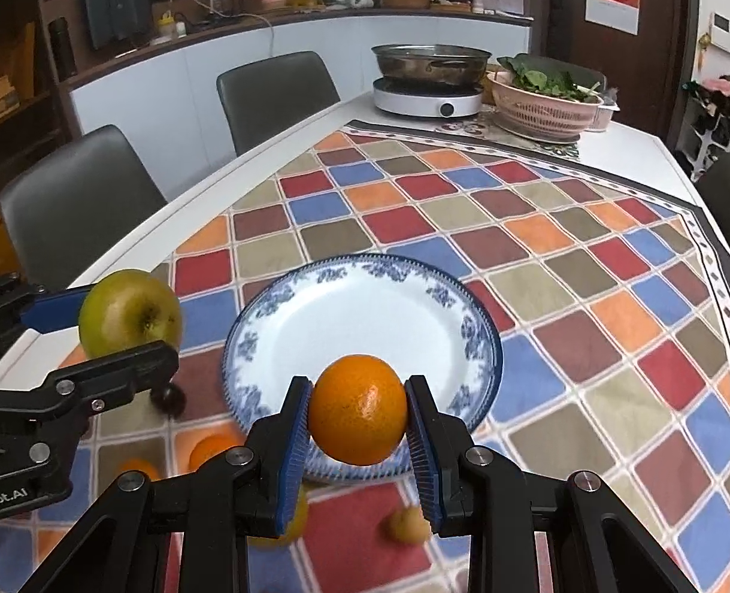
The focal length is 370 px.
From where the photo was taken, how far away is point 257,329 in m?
0.301

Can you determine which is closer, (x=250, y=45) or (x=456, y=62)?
(x=456, y=62)

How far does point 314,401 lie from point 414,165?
50.0 centimetres

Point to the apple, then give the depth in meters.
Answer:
(131, 313), 0.120 meters

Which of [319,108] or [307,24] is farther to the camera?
[307,24]

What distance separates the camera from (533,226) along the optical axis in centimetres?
40.9

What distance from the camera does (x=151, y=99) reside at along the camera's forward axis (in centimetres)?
81.1

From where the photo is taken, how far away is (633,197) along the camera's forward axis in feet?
1.556

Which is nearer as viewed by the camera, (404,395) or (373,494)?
(404,395)

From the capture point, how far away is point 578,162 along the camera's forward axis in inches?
22.10

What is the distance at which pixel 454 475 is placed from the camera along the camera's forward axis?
72 millimetres

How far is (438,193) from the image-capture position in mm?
471

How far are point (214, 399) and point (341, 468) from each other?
11.8 centimetres

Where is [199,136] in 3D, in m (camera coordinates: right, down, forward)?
(-0.531, -0.512, 1.025)

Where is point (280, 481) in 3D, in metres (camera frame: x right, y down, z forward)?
(-0.018, 0.040, 0.072)

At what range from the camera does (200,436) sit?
0.786 feet

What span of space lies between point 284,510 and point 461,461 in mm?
40

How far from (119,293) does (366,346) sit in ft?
0.663
